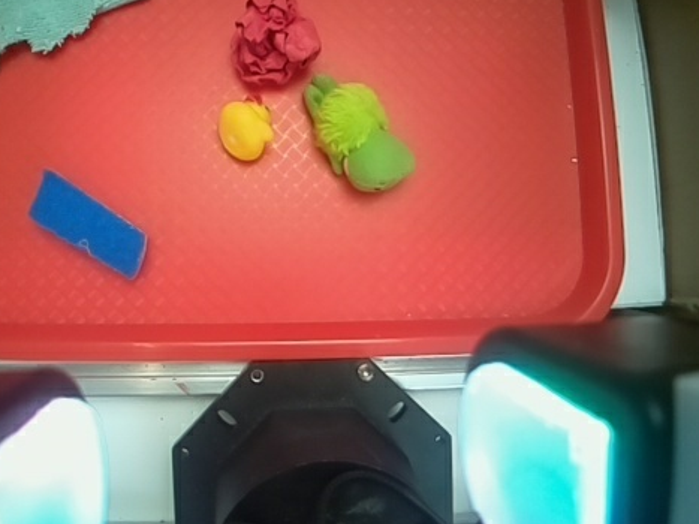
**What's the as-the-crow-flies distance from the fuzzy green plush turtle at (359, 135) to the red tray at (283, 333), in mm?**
That's roughly 116 mm.

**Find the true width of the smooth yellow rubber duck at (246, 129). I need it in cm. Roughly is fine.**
The smooth yellow rubber duck at (246, 129): about 3 cm.

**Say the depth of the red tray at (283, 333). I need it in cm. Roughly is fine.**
Roughly 28 cm from the viewpoint.

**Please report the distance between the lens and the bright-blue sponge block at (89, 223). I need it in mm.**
Close to 265 mm.

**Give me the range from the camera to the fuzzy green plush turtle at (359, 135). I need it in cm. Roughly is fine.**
The depth is 26 cm.

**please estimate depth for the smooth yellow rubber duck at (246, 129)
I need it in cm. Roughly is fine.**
Somewhere near 27 cm.

